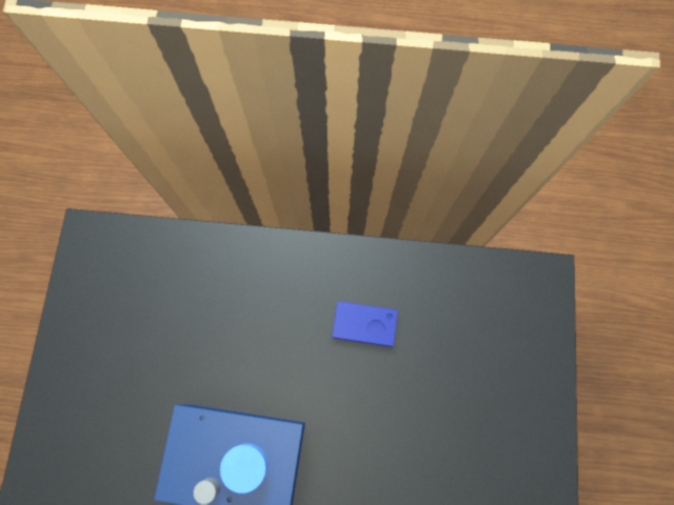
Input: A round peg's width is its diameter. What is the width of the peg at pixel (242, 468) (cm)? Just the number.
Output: 5.4
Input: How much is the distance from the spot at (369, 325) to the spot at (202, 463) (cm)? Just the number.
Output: 28.9
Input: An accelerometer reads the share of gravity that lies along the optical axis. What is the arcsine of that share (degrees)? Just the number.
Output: 75
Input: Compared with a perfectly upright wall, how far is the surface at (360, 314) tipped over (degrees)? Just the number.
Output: 90
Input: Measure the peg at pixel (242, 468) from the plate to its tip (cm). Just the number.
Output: 2.9
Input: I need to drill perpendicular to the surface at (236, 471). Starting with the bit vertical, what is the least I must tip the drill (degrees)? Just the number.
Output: 0
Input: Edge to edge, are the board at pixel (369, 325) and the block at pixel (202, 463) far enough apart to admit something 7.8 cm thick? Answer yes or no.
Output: Yes.
